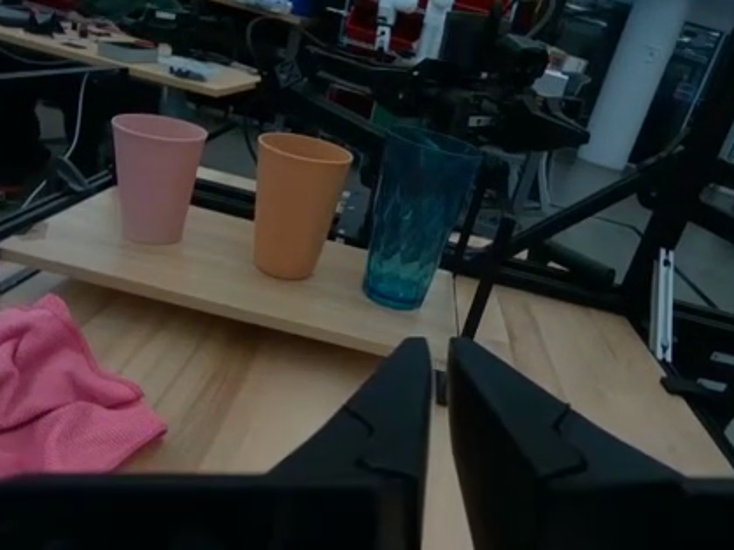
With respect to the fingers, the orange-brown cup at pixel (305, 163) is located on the left.
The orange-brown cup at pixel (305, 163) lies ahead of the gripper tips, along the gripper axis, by 38.0 cm.
